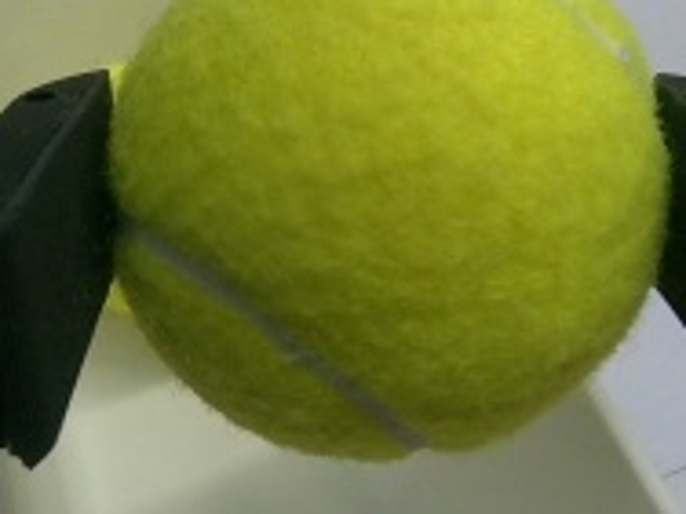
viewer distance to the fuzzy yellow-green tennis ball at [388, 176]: 7.7 centimeters.
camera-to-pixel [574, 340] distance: 8.6 centimeters.
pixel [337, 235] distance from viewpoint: 7.9 centimeters.
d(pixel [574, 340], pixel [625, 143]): 2.2 centimeters.
